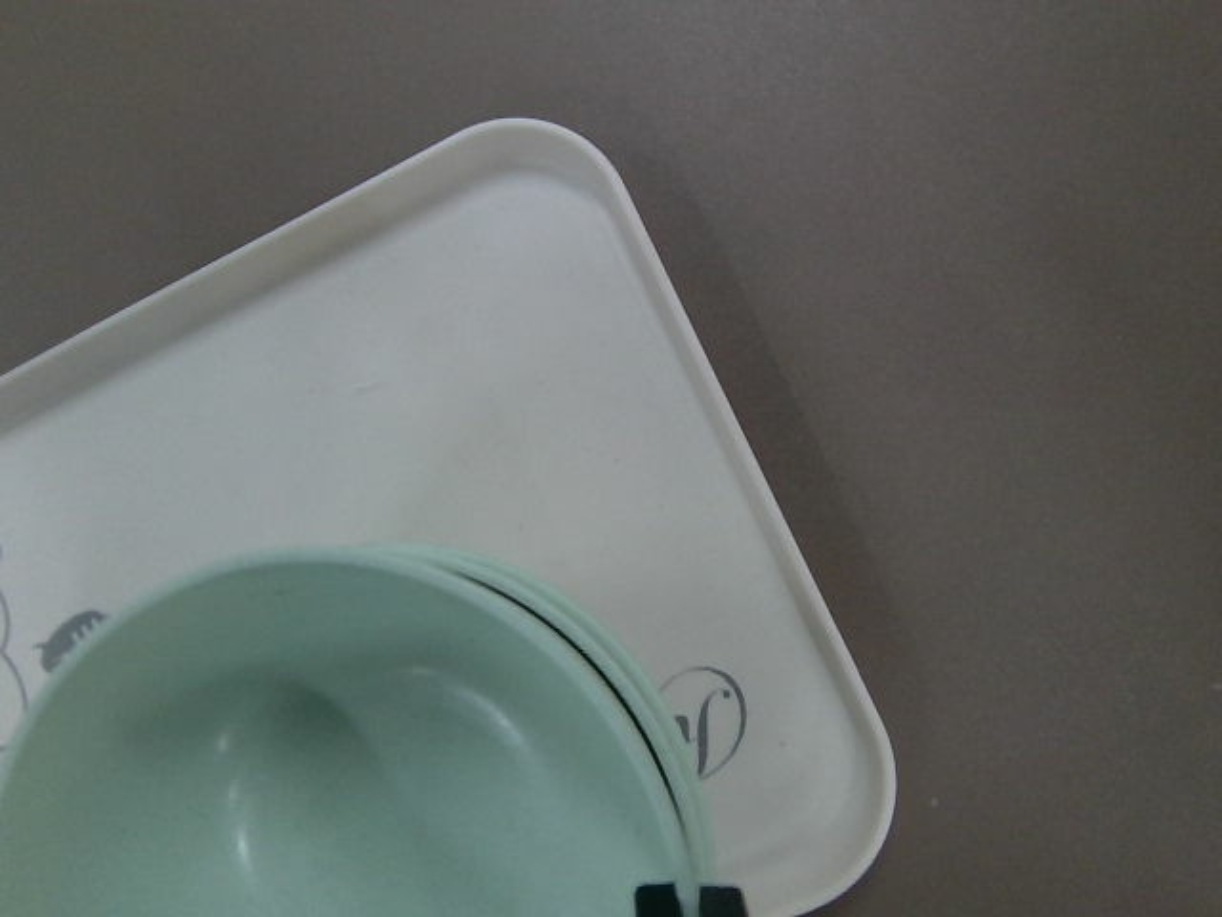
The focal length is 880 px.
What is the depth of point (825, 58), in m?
0.24
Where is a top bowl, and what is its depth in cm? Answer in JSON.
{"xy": [346, 767], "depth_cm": 21.6}
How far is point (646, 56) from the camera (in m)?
0.25
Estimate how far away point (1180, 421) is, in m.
0.22
